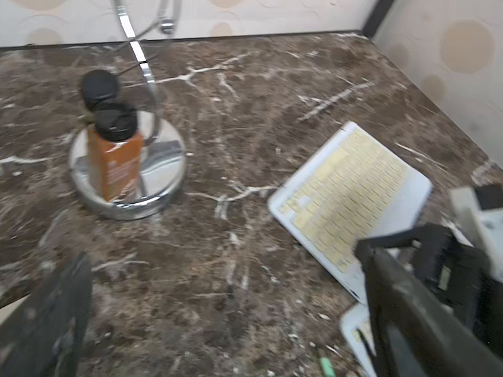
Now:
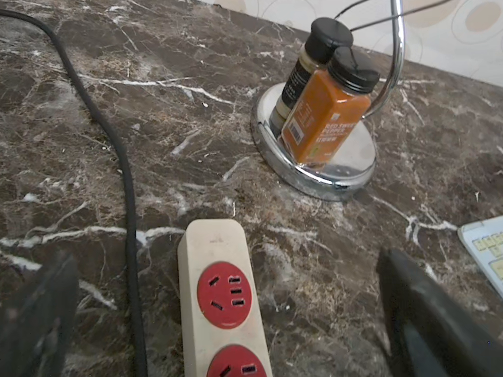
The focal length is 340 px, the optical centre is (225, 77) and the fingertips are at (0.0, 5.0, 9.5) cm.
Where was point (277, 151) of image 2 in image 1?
[90, 195]
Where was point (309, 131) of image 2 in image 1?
[102, 177]
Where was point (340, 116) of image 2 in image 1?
[116, 161]
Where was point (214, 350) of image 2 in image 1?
out of view
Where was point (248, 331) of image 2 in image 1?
out of view
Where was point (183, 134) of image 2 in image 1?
out of view
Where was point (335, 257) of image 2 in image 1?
[152, 266]
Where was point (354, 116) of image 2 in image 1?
[131, 154]
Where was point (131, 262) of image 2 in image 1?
out of view
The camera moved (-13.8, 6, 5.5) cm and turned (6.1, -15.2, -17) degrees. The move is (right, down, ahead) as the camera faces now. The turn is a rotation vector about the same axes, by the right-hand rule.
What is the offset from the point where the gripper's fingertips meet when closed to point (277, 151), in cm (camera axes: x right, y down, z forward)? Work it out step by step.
Match in image 1: (90, 195)
Lens distortion: small
With the camera's turn undone = (90, 195) rotated by (-6.1, 15.2, 17) degrees = (151, 195)
Shift in x = 151 - 277 = -126 px
Pixels from centre = 151 - 225 = -74 px
Depth = (focal length · move right - pixels from centre · move ahead) / shift = (340 · (-13.8) - (-74) · 5.5) / (-126) = (-4692 - (-407)) / (-126) = -4285 / (-126) = 34.0 cm
Right of the camera ≈ 5.1 cm
Down from the camera ≈ 7.0 cm
Offset = (right, down, depth) - fingertips = (5.1, 7.0, 34.0) - (0.0, 5.0, 9.5) = (5.1, 2.0, 24.5) cm
Between the fingers? no
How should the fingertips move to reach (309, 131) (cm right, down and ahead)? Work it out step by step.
Match in image 1: (102, 177)
Lens distortion: small
With the camera's turn undone = (102, 177) rotated by (-6.1, 15.2, 17) degrees = (166, 183)
Shift in x = 166 - 309 = -143 px
Pixels from centre = 166 - 225 = -59 px
Depth = (focal length · move right - pixels from centre · move ahead) / shift = (340 · (-13.8) - (-59) · 5.5) / (-143) = (-4692 - (-324.5)) / (-143) = -4367.5 / (-143) = 30.5 cm
Right of the camera ≈ 7.6 cm
Down from the camera ≈ 4.6 cm
Offset = (right, down, depth) - fingertips = (7.6, 4.6, 30.5) - (0.0, 5.0, 9.5) = (7.6, -0.4, 21.0) cm
Between the fingers? no
